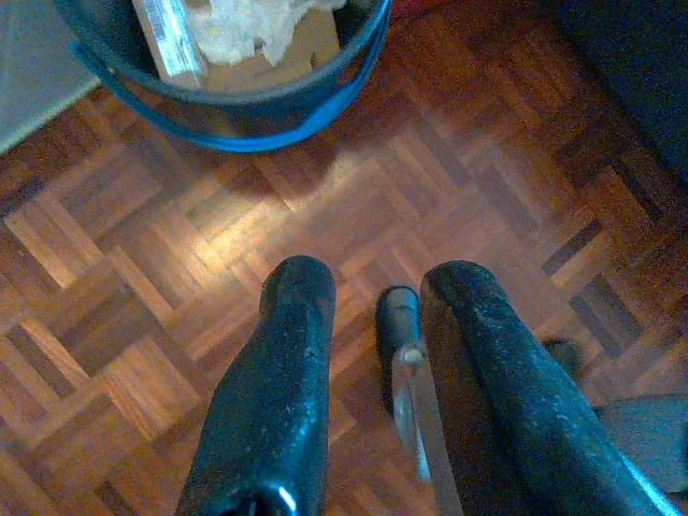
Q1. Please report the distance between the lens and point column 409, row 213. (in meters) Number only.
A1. 0.649

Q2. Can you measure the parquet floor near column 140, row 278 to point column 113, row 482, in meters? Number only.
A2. 0.298

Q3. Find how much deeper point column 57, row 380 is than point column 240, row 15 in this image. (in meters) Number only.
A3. 0.147

